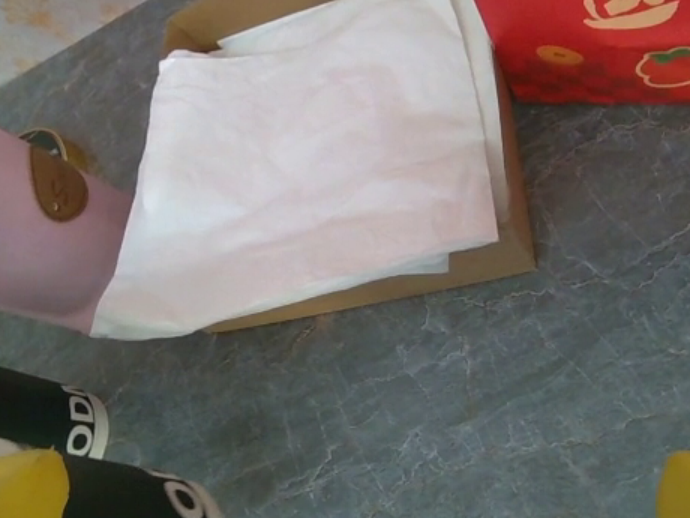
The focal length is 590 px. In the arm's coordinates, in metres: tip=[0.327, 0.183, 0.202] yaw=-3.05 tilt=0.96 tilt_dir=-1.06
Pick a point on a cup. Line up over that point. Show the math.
Cup: pixel (20, 407)
Where the gripper would land: (588, 490)
Gap right in the picture ≈ -0.287 m
Gap up in the picture ≈ 0.044 m
Picture right, in the arm's axes = (cos(yaw), sin(yaw)) = (cos(-3.05), sin(-3.05)) = (-0.996, -0.091)
Picture up, in the arm's axes = (-sin(yaw), cos(yaw)) = (0.091, -0.996)
Move = gap right × picture right + gap up × picture up = -0.287 × (-0.996, -0.091) + 0.044 × (0.091, -0.996) = (0.290, -0.018) m
Target = tip + move = (0.327, 0.183) + (0.290, -0.018) = (0.617, 0.165) m
Distance to move = √(0.290² + (-0.018)²) = 0.291 m
Lined up already (within 0.02 m)? 0.291 ≥ 0.02, so no
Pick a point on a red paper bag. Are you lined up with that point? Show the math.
Red paper bag: pixel (611, 2)
Where the gripper would land: (588, 490)
Gap right in the picture ≈ 0.047 m
Gap up in the picture ≈ 0.172 m
Picture right, in the arm's axes = (cos(yaw), sin(yaw)) = (cos(-3.05), sin(-3.05)) = (-0.996, -0.091)
Picture up, in the arm's axes = (-sin(yaw), cos(yaw)) = (0.091, -0.996)
Move = gap right × picture right + gap up × picture up = 0.047 × (-0.996, -0.091) + 0.172 × (0.091, -0.996) = (-0.031, -0.176) m
Target = tip + move = (0.327, 0.183) + (-0.031, -0.176) = (0.296, 0.007) m
Distance to move = √((-0.031)² + (-0.176)²) = 0.179 m
Lined up (within 0.02 m)? 0.179 ≥ 0.02, so no
